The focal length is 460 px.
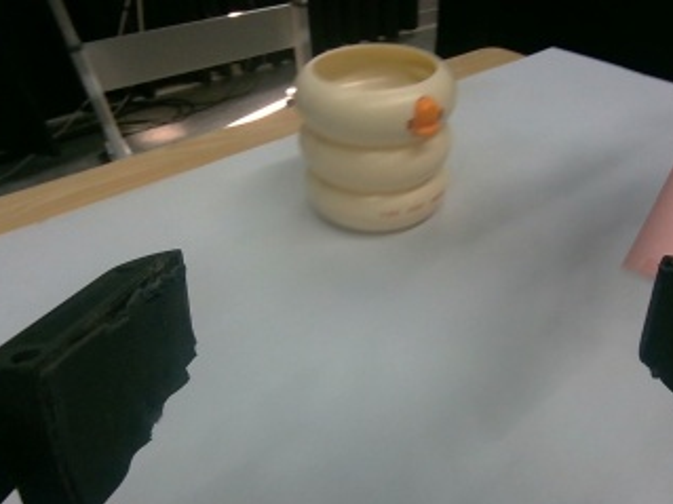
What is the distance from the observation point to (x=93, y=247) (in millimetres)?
323

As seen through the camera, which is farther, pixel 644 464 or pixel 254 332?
pixel 254 332

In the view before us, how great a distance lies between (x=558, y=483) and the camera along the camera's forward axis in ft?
0.601

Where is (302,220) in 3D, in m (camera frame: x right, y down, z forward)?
(-0.023, -0.023, 0.331)

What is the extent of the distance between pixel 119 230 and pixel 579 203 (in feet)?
1.093

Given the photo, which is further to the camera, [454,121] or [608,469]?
[454,121]

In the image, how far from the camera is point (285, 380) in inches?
9.14

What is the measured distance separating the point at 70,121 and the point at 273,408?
188.8cm

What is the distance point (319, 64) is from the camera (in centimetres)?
29.8

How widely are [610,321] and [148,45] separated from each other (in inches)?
65.38

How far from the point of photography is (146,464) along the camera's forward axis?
206 millimetres

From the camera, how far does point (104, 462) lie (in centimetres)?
6.4

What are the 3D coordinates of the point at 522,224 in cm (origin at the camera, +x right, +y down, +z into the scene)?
(13.0, -1.9, 31.1)

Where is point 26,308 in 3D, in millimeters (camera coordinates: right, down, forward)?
(-182, 34, 285)

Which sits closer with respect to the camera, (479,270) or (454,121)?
(479,270)

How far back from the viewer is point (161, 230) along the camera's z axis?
1.092ft

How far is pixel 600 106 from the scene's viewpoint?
44.0cm

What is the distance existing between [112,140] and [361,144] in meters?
1.574

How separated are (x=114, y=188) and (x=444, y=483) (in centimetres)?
36.2

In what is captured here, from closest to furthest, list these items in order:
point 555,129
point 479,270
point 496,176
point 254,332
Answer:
point 254,332 < point 479,270 < point 496,176 < point 555,129

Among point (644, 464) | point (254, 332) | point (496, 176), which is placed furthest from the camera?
point (496, 176)

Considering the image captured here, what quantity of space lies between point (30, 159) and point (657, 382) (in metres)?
1.981

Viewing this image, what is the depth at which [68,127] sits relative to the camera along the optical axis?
5.788 feet
